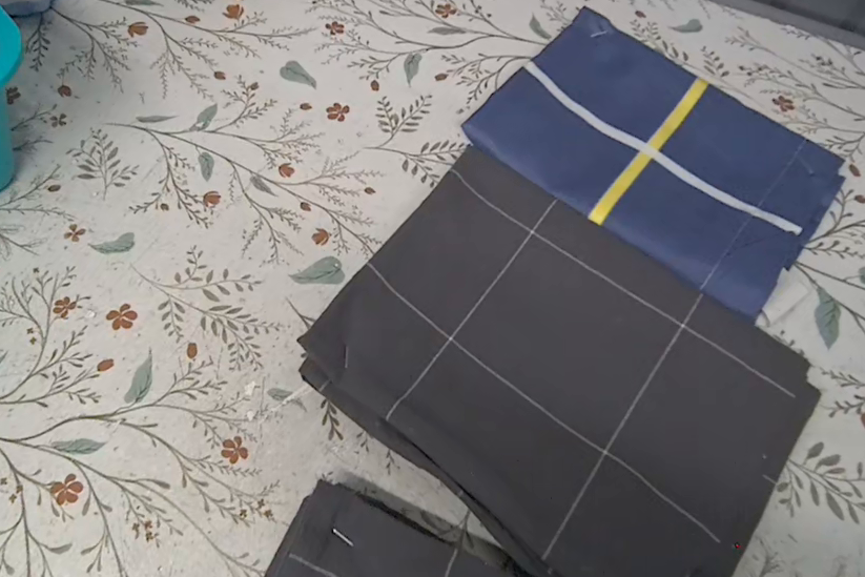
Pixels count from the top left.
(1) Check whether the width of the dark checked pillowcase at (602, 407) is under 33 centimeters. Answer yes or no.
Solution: yes
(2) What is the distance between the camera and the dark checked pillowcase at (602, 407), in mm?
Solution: Estimated at 379 millimeters.
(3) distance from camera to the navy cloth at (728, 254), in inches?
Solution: Roughly 16.6 inches from the viewpoint.
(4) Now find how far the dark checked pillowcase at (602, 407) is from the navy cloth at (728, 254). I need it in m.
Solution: My estimate is 0.126 meters.
